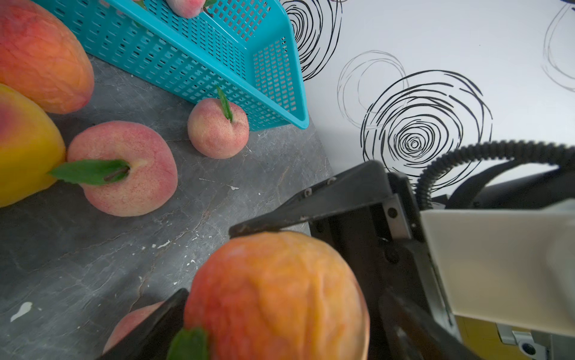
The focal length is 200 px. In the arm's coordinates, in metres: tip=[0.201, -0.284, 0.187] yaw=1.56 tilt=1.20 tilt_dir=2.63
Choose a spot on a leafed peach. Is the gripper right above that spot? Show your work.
Leafed peach: at (218, 128)
Going straight down, the gripper lands at: (141, 296)
Error right in the picture ≈ 0.011 m
Error up in the picture ≈ 0.169 m
Picture right, in the arm's axes = (cos(yaw), sin(yaw)) = (cos(1.56), sin(1.56)) = (0.011, 1.000)
Picture up, in the arm's axes = (-sin(yaw), cos(yaw)) = (-1.000, 0.011)
Move = error right · picture right + error up · picture up = 0.011 · (0.011, 1.000) + 0.169 · (-1.000, 0.011) = (-0.169, 0.013) m
Target = tip + move = (0.201, -0.284) + (-0.169, 0.013) = (0.032, -0.271) m
Distance to move = √((-0.169)² + 0.013²) = 0.169 m
Lined up (within 0.02 m)? 0.169 ≥ 0.02, so no
